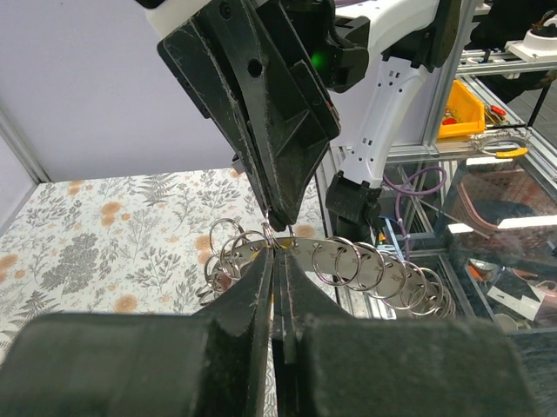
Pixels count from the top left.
Question: Looking at this photo, what's the depth of the point at (111, 120)?
1: 55 cm
2: 81 cm
Answer: 2

Question: Give me the range from the camera to the point at (212, 188).
1: 39 cm
2: 81 cm
3: 166 cm
Answer: 2

Question: The point at (251, 107) or the point at (229, 303): which one is farther away from the camera?
1: the point at (229, 303)
2: the point at (251, 107)
Answer: 2

Question: Which one is less deep in the scene, the point at (253, 95) or the point at (206, 146)?
1: the point at (253, 95)
2: the point at (206, 146)
Answer: 1

Question: Guess how far the point at (286, 297) is from the lens.
1: 9 cm
2: 18 cm
3: 4 cm
4: 36 cm
Answer: 1

Question: How far is the point at (229, 303) from the point at (111, 120)?
1: 86 cm
2: 20 cm
3: 42 cm
Answer: 1

